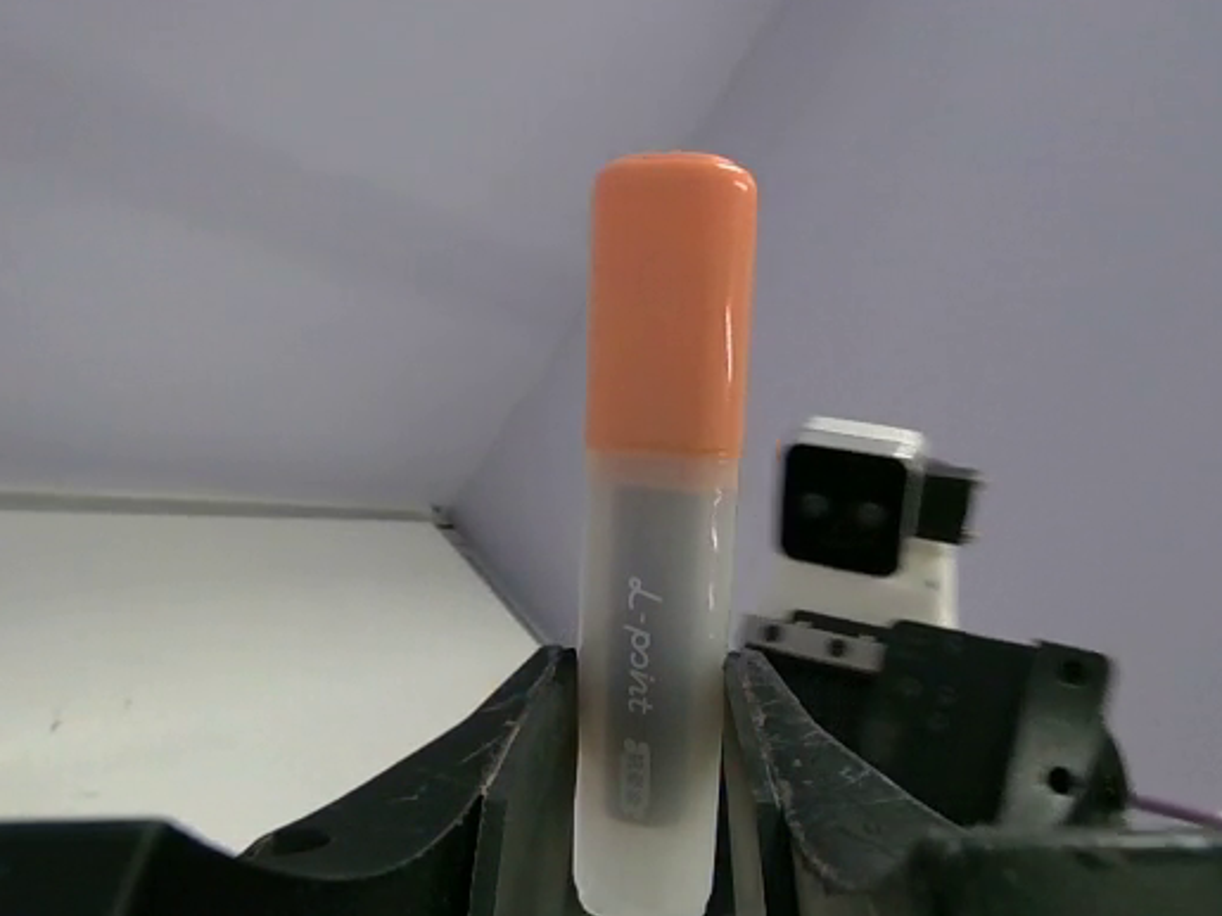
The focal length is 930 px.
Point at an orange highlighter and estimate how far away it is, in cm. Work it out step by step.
Pixel: (672, 214)
Opposite edges: (587, 537), (731, 545)
Span in the image = sqrt((731 - 587)^2 + (545 - 537)^2) = 144 px
True span: about 2.1 cm
Distance from the camera = focal length * true span / span in the image = 930 * 2.1 / 144 = 13.6 cm
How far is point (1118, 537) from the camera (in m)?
0.738
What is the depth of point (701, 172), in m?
0.126
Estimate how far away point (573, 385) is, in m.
0.985
